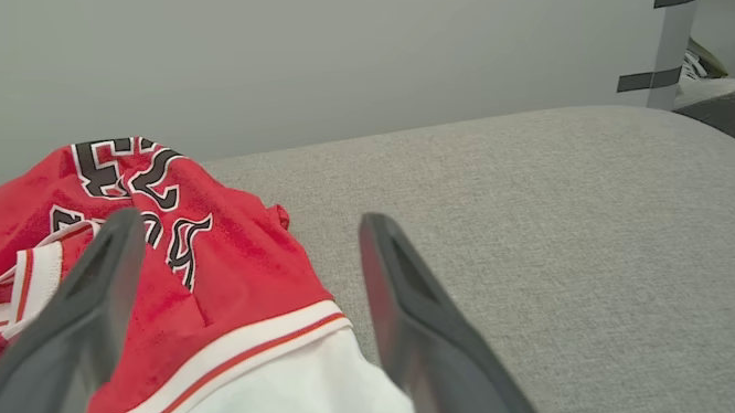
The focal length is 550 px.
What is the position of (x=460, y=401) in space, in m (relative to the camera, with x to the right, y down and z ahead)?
(0.012, 0.026, 0.078)

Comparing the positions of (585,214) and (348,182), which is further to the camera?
(348,182)

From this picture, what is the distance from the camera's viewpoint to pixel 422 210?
1.211 feet

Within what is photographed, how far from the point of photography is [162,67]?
60.1 cm

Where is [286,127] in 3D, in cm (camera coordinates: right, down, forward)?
(-9.9, -9.8, 66.7)

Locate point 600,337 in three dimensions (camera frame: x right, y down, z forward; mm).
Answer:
(105, 60, 284)

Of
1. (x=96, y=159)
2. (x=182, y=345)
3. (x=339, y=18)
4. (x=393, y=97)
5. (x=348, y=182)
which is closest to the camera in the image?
(x=182, y=345)

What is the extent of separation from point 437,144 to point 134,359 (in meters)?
0.29

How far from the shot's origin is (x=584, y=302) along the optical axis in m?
0.30

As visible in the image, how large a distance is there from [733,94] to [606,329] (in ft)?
2.13

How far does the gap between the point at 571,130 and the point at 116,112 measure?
0.49 m

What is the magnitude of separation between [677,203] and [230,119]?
18.06 inches

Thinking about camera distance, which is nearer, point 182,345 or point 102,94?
point 182,345

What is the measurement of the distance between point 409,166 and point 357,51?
253 millimetres

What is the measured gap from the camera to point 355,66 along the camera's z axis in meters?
0.63

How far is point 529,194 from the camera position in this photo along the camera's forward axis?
38.1 centimetres

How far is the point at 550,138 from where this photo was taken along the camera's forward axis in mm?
450

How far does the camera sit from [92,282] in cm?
8.0

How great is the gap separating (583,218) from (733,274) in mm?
74

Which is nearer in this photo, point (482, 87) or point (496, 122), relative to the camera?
point (496, 122)

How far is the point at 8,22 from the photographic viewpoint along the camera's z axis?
0.54 m

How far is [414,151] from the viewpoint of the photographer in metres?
0.44

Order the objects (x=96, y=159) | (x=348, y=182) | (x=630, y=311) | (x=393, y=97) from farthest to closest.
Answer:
(x=393, y=97) > (x=348, y=182) > (x=96, y=159) > (x=630, y=311)
